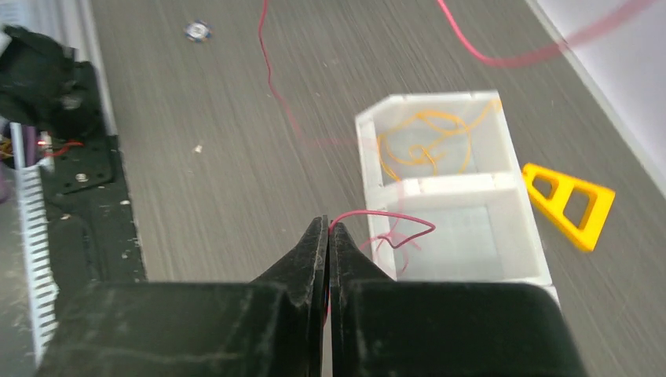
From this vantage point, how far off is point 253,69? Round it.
0.52 metres

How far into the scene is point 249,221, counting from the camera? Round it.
0.44 metres

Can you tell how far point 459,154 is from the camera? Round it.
0.48 metres

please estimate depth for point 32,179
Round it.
0.44 metres

